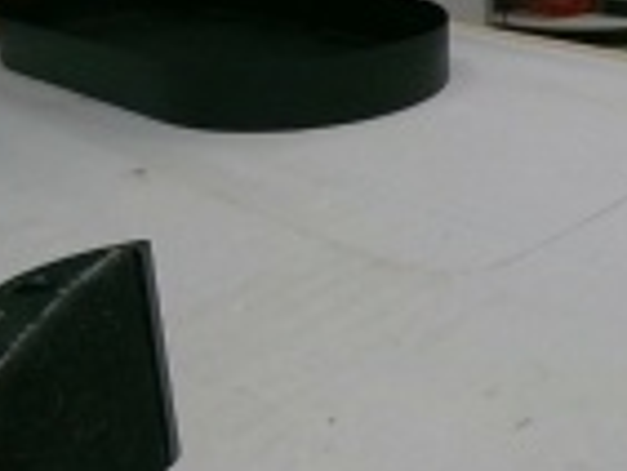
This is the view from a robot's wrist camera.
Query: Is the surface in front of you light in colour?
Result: Yes, the surface in front of me is a pale whitish grey.
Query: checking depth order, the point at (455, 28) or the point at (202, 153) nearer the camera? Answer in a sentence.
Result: That would be the point at (202, 153).
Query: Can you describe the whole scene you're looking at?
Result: A dark green or black object with a rounded rim sits on a pale surface that has a faint curved line and a few small specks. Part of a dark gripper finger shows at the lower left. Something reddish is blurred in the background at the upper right.
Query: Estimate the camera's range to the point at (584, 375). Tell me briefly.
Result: Depth: 9.1 inches.
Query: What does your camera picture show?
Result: It shows a dark, rounded tray-like object on a pale surface, with part of a dark gripper finger in the corner.
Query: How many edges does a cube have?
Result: Twelve edges
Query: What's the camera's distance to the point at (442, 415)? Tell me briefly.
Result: About 8.9 inches from the camera.
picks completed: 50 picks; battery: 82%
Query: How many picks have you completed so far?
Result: I have completed 50 picks so far.
